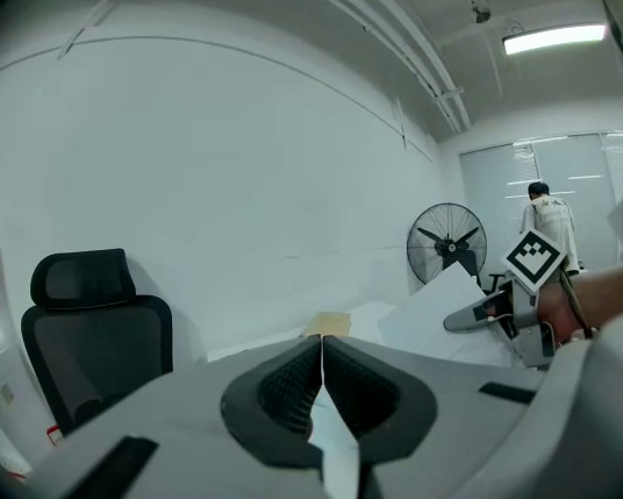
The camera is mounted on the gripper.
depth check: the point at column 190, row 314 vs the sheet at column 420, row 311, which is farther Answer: The point at column 190, row 314.
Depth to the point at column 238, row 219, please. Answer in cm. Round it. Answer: 66 centimeters.
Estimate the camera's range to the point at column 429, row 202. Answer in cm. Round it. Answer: 173 centimeters.
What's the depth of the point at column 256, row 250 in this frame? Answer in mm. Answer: 704 millimeters.
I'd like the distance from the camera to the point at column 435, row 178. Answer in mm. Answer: 1918 millimeters.
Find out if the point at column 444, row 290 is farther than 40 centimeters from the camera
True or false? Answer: False.
